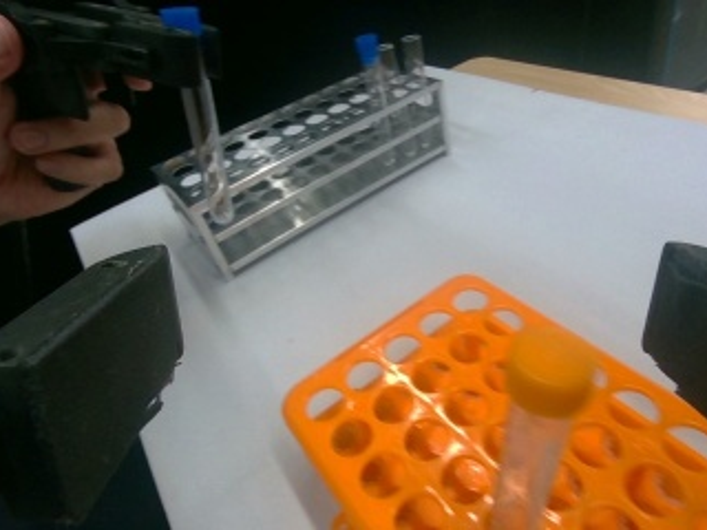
<question>depth of the blue cap seen at (365,40)
In cm, please. Round it.</question>
<answer>approximately 38 cm</answer>
<question>depth of the orange cap seen at (551,358)
In cm, please. Round it.</question>
<answer>approximately 11 cm</answer>
<question>depth of the metal rack seen at (334,146)
In cm, please. Round it.</question>
<answer>approximately 42 cm</answer>
<question>Tell me the width of the orange cap seen at (551,358) in the real world. In cm, please. Round it.</question>
<answer>approximately 2 cm</answer>
